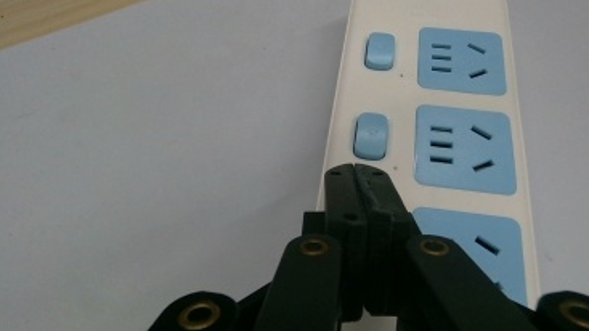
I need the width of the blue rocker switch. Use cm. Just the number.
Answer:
1.1
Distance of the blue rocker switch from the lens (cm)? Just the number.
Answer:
12.3
